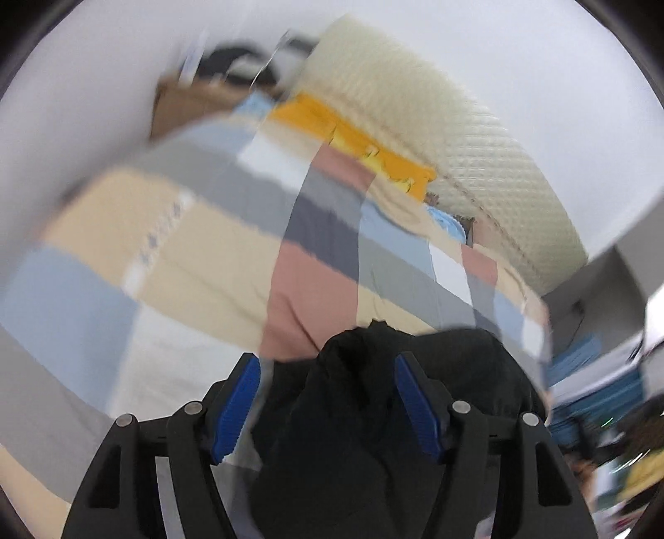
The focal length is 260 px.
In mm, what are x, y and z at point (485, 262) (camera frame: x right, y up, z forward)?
(609, 107, 857)

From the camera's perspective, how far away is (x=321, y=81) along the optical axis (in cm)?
76.3

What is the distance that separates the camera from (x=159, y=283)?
11.90 inches

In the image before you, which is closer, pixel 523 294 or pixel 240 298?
pixel 240 298

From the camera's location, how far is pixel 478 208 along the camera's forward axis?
3.185 feet

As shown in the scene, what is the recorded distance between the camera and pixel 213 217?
41.1 cm

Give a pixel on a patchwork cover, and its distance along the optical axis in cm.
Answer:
(199,232), 38.1 cm

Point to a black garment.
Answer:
(374, 415)

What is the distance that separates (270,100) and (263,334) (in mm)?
858

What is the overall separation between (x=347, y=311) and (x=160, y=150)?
552 mm

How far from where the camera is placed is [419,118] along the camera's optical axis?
2.585 feet

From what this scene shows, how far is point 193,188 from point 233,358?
33.6 centimetres

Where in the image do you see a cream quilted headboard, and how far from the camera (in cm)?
[457, 125], 75.8 cm

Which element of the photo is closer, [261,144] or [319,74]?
[261,144]

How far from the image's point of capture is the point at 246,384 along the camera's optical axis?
0.098 meters

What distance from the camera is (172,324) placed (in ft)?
0.946

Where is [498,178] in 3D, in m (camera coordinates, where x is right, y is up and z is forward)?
(0.735, 0.484, 0.846)

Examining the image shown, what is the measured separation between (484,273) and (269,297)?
2.680 ft

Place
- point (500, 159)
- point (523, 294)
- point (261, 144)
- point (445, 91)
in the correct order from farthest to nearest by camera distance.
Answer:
point (523, 294)
point (500, 159)
point (445, 91)
point (261, 144)

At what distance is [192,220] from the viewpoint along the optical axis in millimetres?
385
